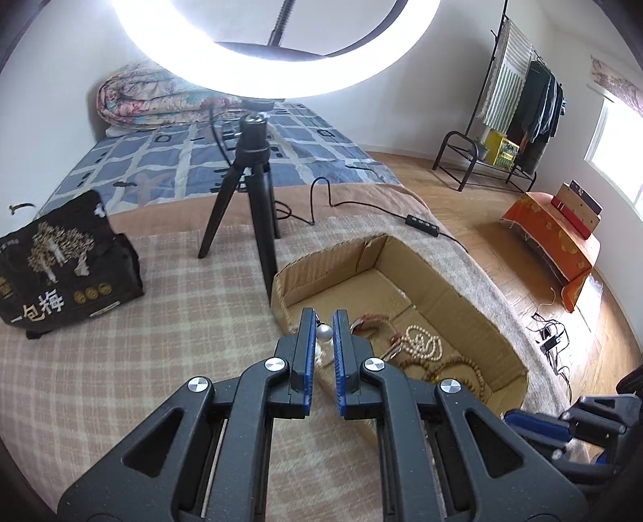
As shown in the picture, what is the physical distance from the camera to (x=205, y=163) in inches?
20.88

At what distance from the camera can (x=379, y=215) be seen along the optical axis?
1.457ft

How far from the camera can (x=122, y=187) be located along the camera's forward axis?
1.292 feet

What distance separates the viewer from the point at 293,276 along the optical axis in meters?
0.249

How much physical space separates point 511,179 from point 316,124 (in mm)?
2784

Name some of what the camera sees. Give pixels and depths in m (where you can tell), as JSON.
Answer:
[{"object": "black printed bag", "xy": [68, 261]}, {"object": "black tripod", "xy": [249, 189], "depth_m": 0.212}, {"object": "cardboard box", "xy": [455, 321], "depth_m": 0.255}]

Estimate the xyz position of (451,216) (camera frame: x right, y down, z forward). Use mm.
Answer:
(715, -204, 1235)

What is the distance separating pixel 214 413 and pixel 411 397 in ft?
0.203

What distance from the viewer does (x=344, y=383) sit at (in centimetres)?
7.1

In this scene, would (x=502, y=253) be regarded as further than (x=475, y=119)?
No

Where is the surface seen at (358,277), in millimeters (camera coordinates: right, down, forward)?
(47, 31, 321)

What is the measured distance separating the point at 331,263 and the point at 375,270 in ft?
0.280

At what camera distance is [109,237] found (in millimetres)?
171

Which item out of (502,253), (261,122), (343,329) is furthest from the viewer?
(502,253)

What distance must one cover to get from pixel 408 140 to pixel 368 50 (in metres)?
1.883

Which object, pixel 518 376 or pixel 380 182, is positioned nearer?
pixel 518 376

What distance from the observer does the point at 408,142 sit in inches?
69.56

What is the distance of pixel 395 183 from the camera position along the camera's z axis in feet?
1.998
